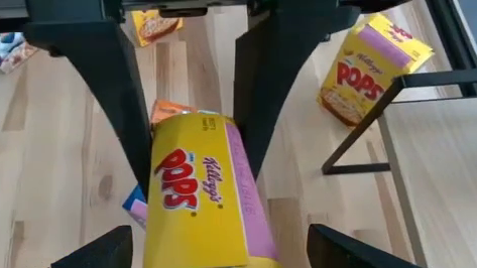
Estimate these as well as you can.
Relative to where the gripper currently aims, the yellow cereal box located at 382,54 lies 17.3 cm right and 6.1 cm up.
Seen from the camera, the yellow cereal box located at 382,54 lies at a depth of 31.5 cm.
